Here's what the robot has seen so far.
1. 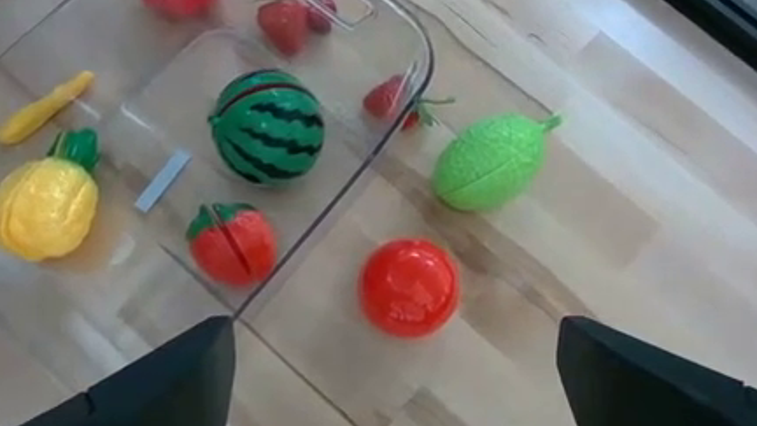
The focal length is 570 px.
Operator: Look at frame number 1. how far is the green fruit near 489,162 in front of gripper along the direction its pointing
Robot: 21.2 centimetres.
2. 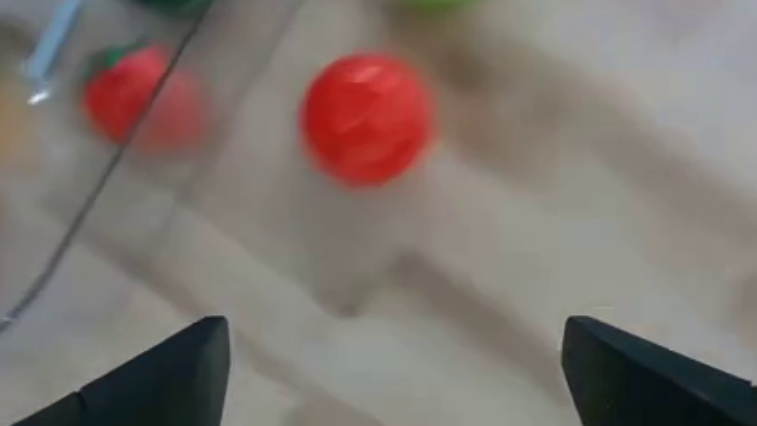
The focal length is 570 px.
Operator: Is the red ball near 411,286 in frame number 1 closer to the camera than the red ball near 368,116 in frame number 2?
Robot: Nope.
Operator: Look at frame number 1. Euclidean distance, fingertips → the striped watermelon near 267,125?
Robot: 21.4 centimetres.
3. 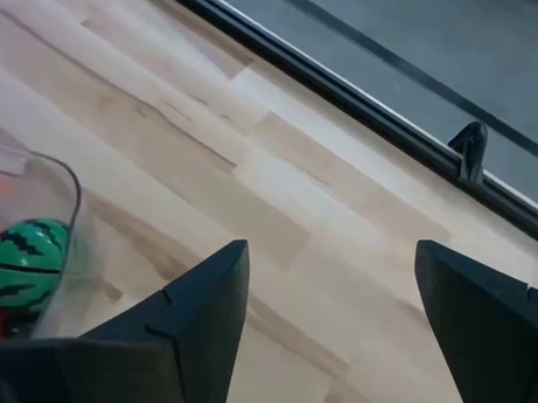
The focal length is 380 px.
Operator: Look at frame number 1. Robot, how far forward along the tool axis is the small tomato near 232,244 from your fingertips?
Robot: 18.1 centimetres.
